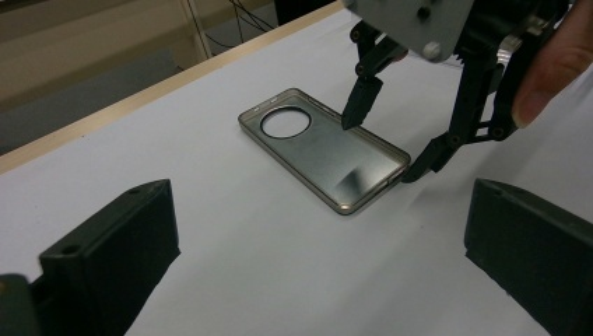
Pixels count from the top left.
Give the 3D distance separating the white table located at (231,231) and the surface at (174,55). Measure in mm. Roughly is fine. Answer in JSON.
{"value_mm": 2240}
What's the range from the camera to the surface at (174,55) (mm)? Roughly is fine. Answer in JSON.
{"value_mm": 2138}
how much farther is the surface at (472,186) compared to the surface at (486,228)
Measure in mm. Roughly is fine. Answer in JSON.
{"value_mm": 149}
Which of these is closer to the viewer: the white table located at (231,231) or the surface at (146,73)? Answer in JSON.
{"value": "white table located at (231,231)"}
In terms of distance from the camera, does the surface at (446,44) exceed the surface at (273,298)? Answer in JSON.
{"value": false}
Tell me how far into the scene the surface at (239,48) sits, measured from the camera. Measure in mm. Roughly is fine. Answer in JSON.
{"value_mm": 540}
